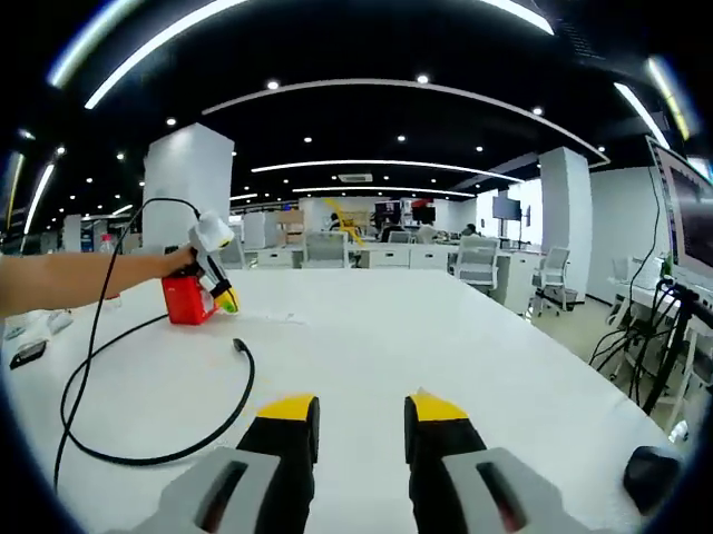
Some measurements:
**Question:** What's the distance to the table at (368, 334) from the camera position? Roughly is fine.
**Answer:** 0.4 m

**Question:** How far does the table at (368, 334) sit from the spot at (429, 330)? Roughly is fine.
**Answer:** 0.1 m

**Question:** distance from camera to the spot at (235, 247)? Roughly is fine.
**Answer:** 2.3 m

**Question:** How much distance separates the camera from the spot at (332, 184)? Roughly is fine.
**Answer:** 5.1 m

